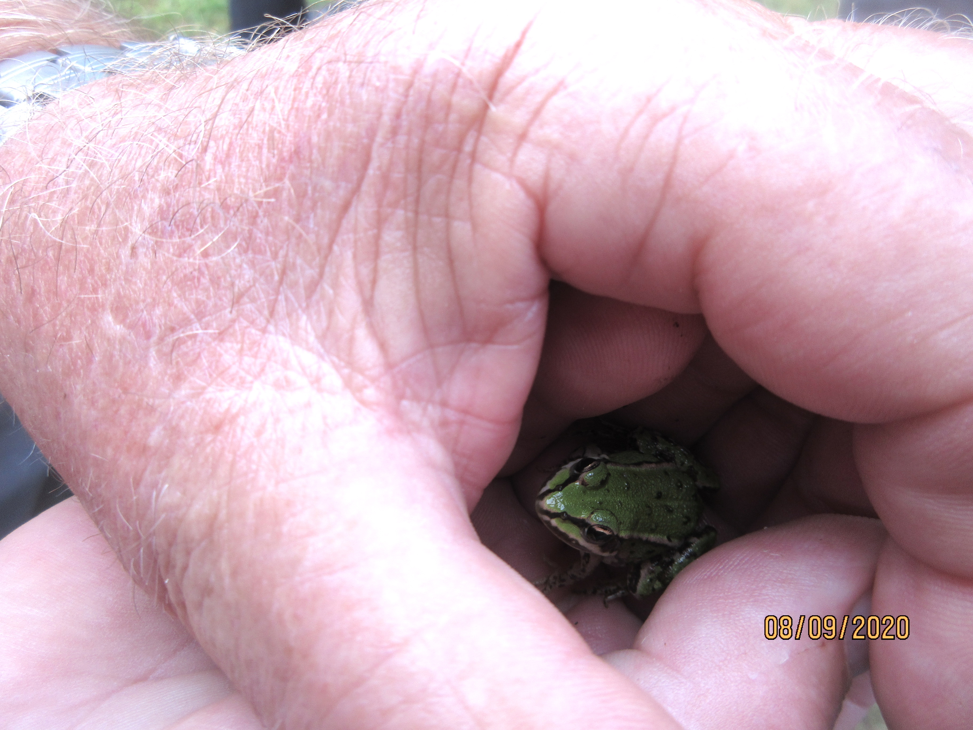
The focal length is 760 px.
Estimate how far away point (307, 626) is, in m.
0.060
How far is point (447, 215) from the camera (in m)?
0.067
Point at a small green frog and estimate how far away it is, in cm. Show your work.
Position in the image: (629, 511)
Opposite edges: (537, 583), (695, 459)
Span in the image = sqrt((695 - 537)^2 + (583 - 459)^2) = 201 px
Physical span ≈ 3.0 cm
Distance from the camera = focal length * physical span / span in the image = 760 * 3.0 / 201 = 11.3 cm
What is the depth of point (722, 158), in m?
0.063
